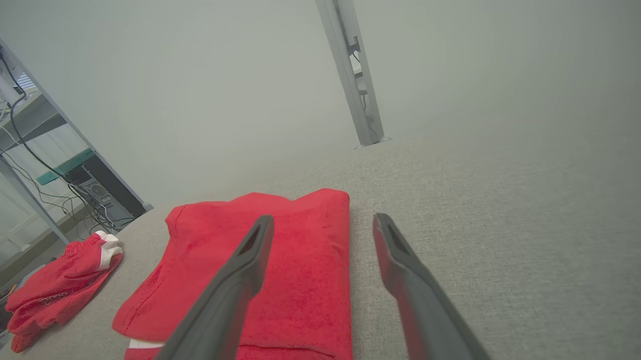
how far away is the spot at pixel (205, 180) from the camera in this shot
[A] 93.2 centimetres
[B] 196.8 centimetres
[A] 93.2 centimetres
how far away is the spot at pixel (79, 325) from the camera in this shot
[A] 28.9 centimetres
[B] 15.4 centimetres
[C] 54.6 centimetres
[A] 28.9 centimetres
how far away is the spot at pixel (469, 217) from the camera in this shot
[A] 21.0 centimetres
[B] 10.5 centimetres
[A] 21.0 centimetres
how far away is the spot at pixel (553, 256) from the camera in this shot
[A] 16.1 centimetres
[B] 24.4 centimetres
[A] 16.1 centimetres
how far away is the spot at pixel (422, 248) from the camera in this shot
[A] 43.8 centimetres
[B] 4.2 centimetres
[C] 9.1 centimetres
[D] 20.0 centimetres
[D] 20.0 centimetres
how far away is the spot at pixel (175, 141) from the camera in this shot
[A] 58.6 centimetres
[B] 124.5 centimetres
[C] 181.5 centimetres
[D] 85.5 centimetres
[D] 85.5 centimetres
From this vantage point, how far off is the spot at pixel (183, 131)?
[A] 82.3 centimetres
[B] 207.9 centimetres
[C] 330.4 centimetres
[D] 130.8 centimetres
[A] 82.3 centimetres
